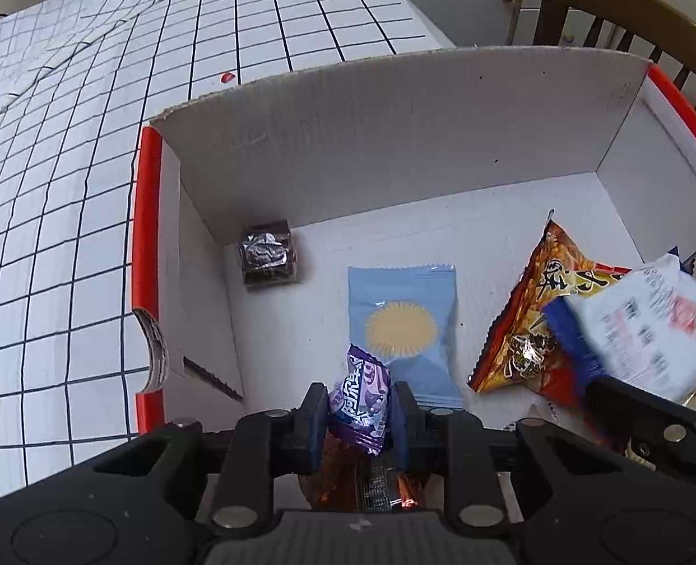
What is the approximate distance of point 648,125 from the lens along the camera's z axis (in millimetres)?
193

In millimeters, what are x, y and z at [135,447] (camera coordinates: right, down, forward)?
(-47, 36, 79)

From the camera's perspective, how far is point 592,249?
0.784 feet

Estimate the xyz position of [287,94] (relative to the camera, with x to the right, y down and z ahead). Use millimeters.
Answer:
(-27, -83, 172)

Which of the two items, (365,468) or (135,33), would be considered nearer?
(365,468)

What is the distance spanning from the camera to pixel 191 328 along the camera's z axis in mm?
162

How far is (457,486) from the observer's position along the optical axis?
0.216 feet

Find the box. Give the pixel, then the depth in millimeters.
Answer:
[363, 116], 191 millimeters

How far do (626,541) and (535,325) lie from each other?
0.139 meters

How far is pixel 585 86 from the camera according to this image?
0.625 ft

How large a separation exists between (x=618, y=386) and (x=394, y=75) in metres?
0.158

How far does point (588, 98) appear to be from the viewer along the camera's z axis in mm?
198

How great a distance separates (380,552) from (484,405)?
16.7 centimetres

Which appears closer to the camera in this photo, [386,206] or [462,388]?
[462,388]

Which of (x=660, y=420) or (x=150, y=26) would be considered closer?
(x=660, y=420)

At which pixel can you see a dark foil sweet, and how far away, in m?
(268, 255), 0.223 m

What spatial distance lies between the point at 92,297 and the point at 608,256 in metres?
0.346

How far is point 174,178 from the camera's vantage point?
0.552 ft

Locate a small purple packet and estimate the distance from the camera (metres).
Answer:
[361,407], 0.143 metres

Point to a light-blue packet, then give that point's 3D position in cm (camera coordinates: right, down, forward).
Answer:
[401,332], at (2.6, 2.4, 20.4)

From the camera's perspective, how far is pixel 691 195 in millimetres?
172
